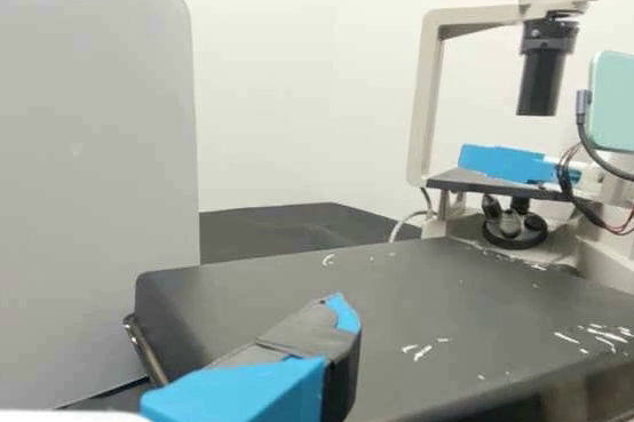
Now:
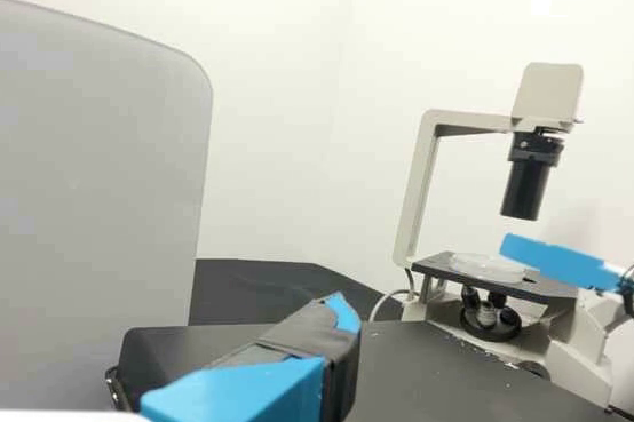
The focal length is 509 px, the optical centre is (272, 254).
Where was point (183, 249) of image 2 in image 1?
[183, 189]
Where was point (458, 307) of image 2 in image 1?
[479, 220]
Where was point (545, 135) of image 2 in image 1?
[557, 20]
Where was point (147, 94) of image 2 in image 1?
[119, 23]
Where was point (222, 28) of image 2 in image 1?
out of view
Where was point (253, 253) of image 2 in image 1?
[266, 198]
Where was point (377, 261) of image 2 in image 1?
[393, 190]
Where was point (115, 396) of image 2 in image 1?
[133, 339]
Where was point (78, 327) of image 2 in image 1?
[88, 278]
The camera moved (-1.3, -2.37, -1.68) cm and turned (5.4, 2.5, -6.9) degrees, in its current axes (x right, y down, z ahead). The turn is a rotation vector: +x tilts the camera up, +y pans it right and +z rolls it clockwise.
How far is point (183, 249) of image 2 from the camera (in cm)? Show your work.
In image 1: (183, 189)
Lens distortion: small
Without the rotation = (183, 189) rotated by (-5.4, -2.5, 6.9) degrees = (166, 225)
Parallax in y = 225 - 249 = -24 px
Pixels from centre = 225 - 254 = -29 px
Depth = (focal length * move down - pixels from centre * move ahead) / parallax = (509 * (-2.37) - (-29) * (-1.68)) / (-24) = (-1206.33 - 48.72) / (-24) = -1255.05 / (-24) = 52.3 cm
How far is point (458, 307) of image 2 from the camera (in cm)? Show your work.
In image 1: (479, 220)
Lens distortion: small
Without the rotation = (479, 220) rotated by (-5.4, -2.5, 6.9) degrees = (453, 291)
Parallax in y = 291 - 307 = -16 px
Pixels from centre = 291 - 254 = 37 px
Depth = (focal length * move down - pixels from centre * move ahead) / parallax = (509 * (-2.37) - 37 * (-1.68)) / (-16) = (-1206.33 - (-62.16)) / (-16) = -1144.17 / (-16) = 71.5 cm
